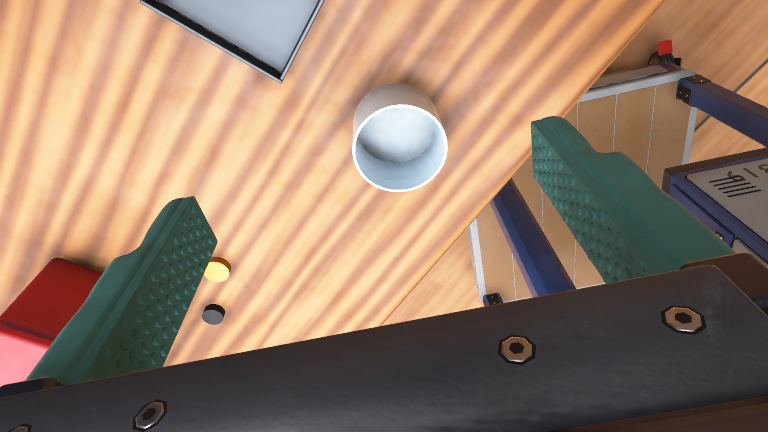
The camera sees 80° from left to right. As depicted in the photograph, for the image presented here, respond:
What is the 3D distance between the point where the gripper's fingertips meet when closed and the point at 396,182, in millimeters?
221

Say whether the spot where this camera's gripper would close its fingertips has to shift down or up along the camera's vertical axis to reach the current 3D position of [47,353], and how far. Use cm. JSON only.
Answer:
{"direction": "down", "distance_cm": 4.0}

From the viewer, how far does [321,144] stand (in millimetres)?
392

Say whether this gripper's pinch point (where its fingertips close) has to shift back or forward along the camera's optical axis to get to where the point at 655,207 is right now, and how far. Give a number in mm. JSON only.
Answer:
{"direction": "back", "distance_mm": 58}

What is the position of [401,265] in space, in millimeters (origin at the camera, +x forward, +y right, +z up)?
(469, 18, -51)

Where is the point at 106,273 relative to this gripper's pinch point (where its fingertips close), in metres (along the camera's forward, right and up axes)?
(-0.031, -0.067, -0.026)

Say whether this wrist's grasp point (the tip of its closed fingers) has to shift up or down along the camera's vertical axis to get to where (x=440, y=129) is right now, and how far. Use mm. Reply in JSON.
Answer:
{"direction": "up", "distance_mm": 57}

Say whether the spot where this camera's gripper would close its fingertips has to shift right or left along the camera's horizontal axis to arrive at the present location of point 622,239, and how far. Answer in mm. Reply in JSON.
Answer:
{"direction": "right", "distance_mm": 55}

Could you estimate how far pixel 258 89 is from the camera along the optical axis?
1.193 feet

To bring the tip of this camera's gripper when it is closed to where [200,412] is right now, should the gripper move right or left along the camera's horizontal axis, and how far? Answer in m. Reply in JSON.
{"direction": "left", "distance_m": 0.018}

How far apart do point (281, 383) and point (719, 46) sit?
1.441 meters

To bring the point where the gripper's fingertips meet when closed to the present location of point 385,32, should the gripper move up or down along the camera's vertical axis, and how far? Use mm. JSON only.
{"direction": "up", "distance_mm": 128}

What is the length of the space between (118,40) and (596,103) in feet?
3.215

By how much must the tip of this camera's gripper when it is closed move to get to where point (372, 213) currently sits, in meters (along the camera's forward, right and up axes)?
(0.280, -0.004, -0.008)

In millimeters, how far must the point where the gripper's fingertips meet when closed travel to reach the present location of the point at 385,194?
270

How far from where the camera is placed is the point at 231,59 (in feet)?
1.148

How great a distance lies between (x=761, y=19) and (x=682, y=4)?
8.36 inches

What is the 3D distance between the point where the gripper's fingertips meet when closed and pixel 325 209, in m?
0.280

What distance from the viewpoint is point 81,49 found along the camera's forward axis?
0.341 m

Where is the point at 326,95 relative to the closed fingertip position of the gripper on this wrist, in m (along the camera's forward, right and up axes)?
(0.216, -0.040, 0.087)
